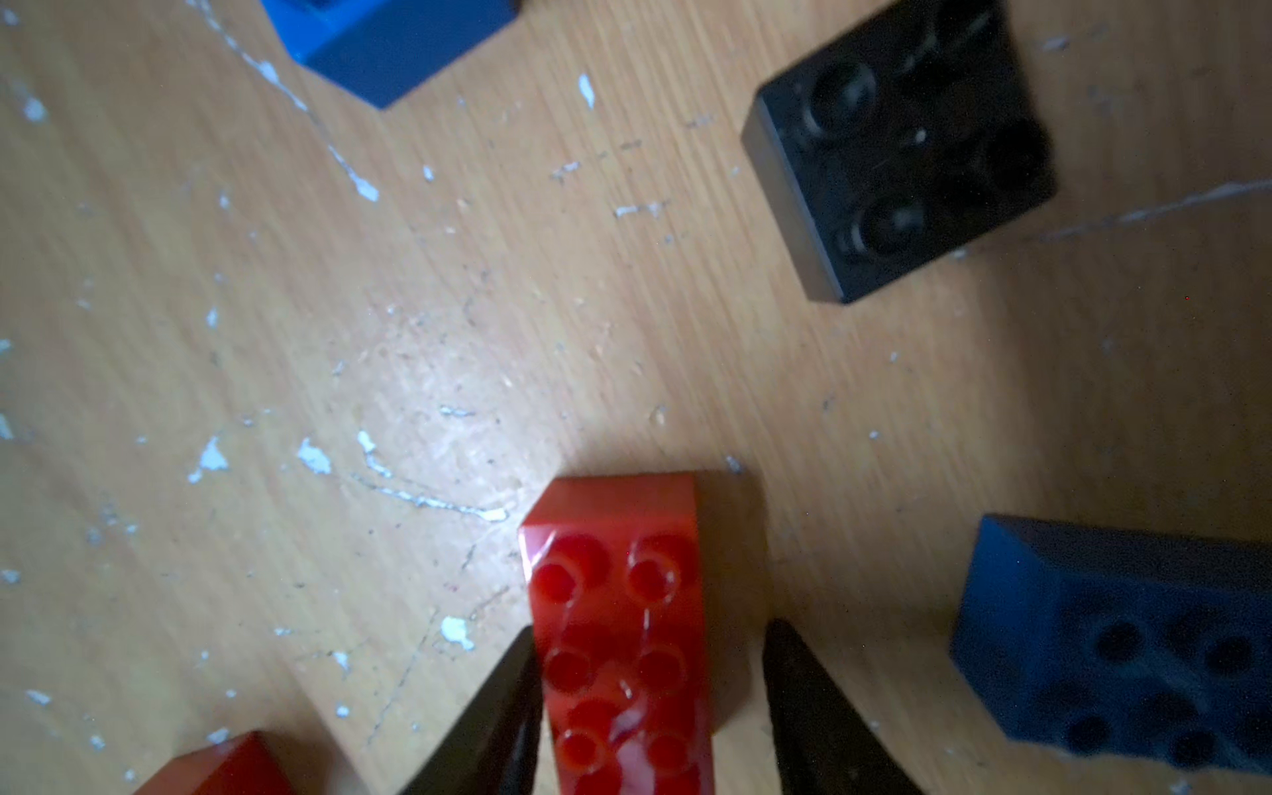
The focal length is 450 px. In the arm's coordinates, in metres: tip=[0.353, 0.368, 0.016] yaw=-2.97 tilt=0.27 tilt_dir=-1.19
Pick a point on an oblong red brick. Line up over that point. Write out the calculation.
Oblong red brick: at (621, 591)
Spot straight below the gripper: (646, 648)
Error right in the image ≈ -0.004 m
Error up in the image ≈ 0.023 m
Image right, in the arm's axes = (cos(yaw), sin(yaw)) = (cos(-2.97), sin(-2.97)) = (-0.985, -0.171)
Image up, in the arm's axes = (-sin(yaw), cos(yaw)) = (0.171, -0.985)
Move = error right × image right + error up × image up = -0.004 × (-0.985, -0.171) + 0.023 × (0.171, -0.985) = (0.008, -0.022) m
Goal = tip + move = (0.353, 0.368) + (0.008, -0.022) = (0.361, 0.346) m
Length of the move = √(0.008² + (-0.022)²) = 0.023 m
Already lined up (within 0.02 m)? 0.023 ≥ 0.02, so no
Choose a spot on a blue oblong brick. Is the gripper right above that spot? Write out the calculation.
Blue oblong brick: at (1114, 640)
Spot straight below the gripper: (646, 648)
Error right in the image ≈ 0.078 m
Error up in the image ≈ 0.017 m
Image right, in the arm's axes = (cos(yaw), sin(yaw)) = (cos(-2.97), sin(-2.97)) = (-0.985, -0.171)
Image up, in the arm's axes = (-sin(yaw), cos(yaw)) = (0.171, -0.985)
Move = error right × image right + error up × image up = 0.078 × (-0.985, -0.171) + 0.017 × (0.171, -0.985) = (-0.074, -0.030) m
Goal = tip + move = (0.353, 0.368) + (-0.074, -0.030) = (0.279, 0.338) m
Length of the move = √((-0.074)² + (-0.030)²) = 0.080 m
Lined up (within 0.02 m)? 0.080 ≥ 0.02, so no
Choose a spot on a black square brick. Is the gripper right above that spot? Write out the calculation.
Black square brick: at (896, 150)
Spot straight below the gripper: (646, 648)
Error right in the image ≈ 0.033 m
Error up in the image ≈ 0.087 m
Image right, in the arm's axes = (cos(yaw), sin(yaw)) = (cos(-2.97), sin(-2.97)) = (-0.985, -0.171)
Image up, in the arm's axes = (-sin(yaw), cos(yaw)) = (0.171, -0.985)
Move = error right × image right + error up × image up = 0.033 × (-0.985, -0.171) + 0.087 × (0.171, -0.985) = (-0.018, -0.091) m
Goal = tip + move = (0.353, 0.368) + (-0.018, -0.091) = (0.335, 0.277) m
Length of the move = √((-0.018)² + (-0.091)²) = 0.093 m
Lined up (within 0.02 m)? 0.093 ≥ 0.02, so no
